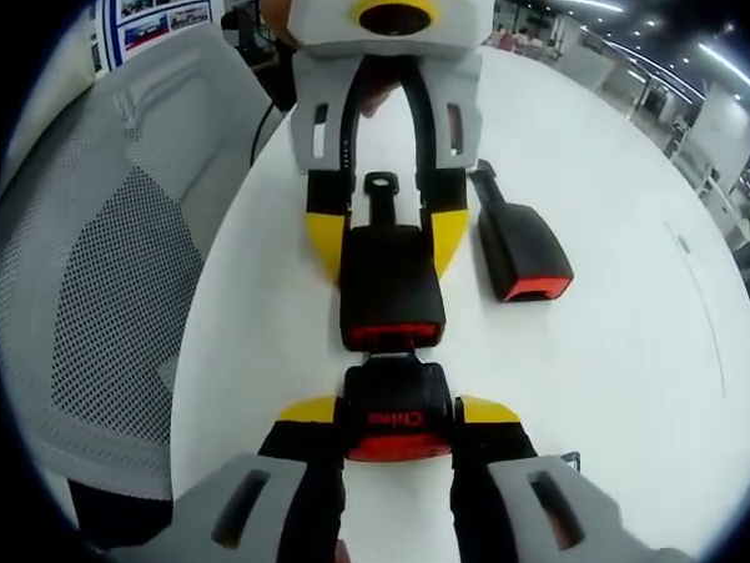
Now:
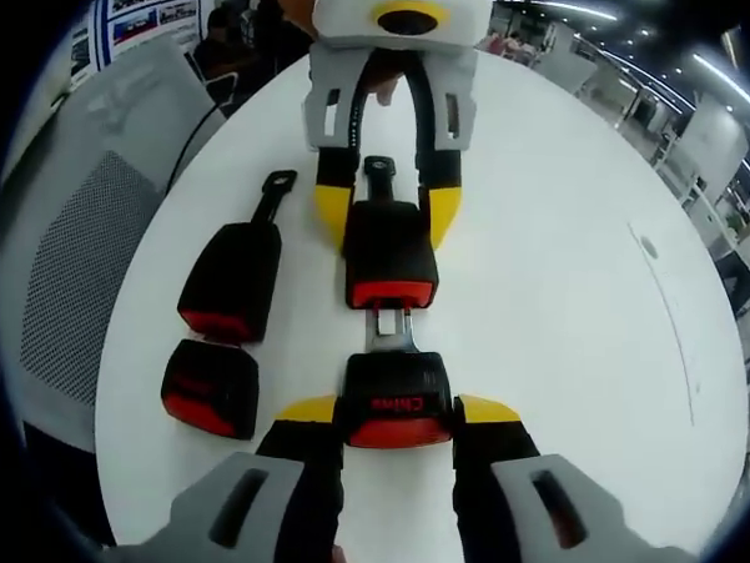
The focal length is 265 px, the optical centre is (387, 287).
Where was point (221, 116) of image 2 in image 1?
[279, 116]
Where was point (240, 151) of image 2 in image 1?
hidden
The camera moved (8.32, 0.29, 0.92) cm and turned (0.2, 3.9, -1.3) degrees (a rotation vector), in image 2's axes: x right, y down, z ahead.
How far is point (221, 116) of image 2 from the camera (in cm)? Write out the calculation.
In image 1: (279, 116)
Lens distortion: too large to triangulate
Depth ≈ 27.4 cm
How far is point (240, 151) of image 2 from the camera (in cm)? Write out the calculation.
In image 1: hidden, so can't triangulate
Depth ≈ 24.2 cm
